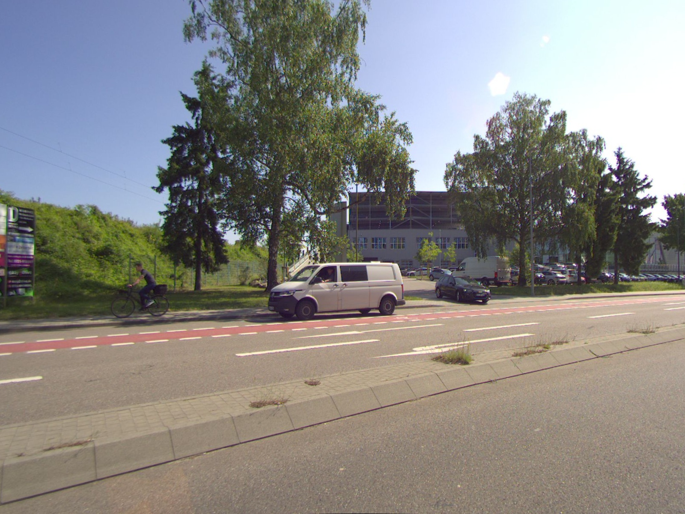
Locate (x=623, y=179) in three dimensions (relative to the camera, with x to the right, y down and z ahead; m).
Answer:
(27.97, -7.38, 40.60)

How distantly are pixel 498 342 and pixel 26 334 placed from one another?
11.3m

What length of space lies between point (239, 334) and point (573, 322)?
28.6 ft

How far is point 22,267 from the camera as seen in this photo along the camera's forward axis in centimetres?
1745

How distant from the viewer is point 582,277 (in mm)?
43664

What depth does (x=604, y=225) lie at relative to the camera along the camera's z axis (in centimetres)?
3504

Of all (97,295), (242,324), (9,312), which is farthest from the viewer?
(97,295)

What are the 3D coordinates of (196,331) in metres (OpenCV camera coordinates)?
(-3.67, 1.82, 10.83)

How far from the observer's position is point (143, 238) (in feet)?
132

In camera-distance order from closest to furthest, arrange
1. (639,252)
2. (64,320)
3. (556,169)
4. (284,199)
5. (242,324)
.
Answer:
(242,324)
(64,320)
(284,199)
(556,169)
(639,252)

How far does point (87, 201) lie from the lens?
123 ft

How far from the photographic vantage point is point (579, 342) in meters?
6.95

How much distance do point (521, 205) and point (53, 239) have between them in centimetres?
3186

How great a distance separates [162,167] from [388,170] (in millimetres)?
13713

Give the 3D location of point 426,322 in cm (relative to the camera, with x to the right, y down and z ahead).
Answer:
(236, 177, 1164)

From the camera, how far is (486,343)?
26.5ft

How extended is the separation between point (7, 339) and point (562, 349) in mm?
11781

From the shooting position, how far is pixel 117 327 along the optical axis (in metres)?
12.1

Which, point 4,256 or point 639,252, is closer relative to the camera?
point 4,256

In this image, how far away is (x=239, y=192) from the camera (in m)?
23.7

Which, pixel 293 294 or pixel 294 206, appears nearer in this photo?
pixel 293 294

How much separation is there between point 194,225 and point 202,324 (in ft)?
45.1

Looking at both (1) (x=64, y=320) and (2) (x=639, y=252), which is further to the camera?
(2) (x=639, y=252)
